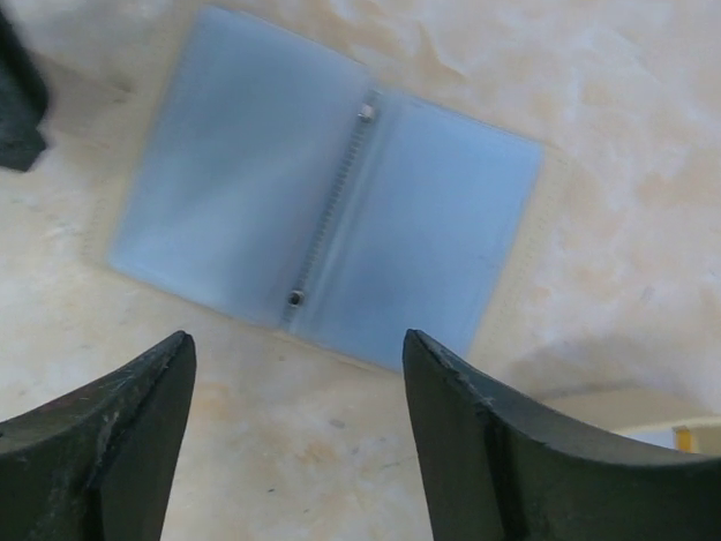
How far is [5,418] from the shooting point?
0.546 feet

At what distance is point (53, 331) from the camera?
0.168 metres

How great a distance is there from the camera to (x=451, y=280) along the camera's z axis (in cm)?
20.0

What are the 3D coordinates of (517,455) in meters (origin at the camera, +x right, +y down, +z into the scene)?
(0.022, 0.026, 0.073)

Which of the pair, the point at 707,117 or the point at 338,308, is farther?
the point at 707,117

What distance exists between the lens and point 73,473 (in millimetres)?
66

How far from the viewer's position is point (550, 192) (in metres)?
0.206

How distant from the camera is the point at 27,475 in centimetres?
5.5

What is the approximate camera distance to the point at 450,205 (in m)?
0.197

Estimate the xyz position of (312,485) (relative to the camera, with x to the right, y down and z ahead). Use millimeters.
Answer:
(-19, 84, 194)

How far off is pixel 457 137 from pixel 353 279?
0.221ft

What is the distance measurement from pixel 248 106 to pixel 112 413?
127 mm

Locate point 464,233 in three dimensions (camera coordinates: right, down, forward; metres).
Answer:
(0.040, -0.014, 0.199)

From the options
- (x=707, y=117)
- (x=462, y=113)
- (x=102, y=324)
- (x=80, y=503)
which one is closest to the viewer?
(x=80, y=503)

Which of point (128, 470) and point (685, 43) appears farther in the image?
point (685, 43)

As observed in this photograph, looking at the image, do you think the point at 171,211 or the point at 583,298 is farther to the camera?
the point at 583,298

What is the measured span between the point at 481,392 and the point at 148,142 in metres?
0.139

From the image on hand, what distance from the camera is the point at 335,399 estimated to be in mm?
193

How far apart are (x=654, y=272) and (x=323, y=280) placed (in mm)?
140

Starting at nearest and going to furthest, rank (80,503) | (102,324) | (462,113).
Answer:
(80,503) < (102,324) < (462,113)

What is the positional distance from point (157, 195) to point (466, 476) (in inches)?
5.38

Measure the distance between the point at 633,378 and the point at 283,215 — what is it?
0.164 meters

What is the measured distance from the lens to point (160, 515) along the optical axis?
4.31 inches
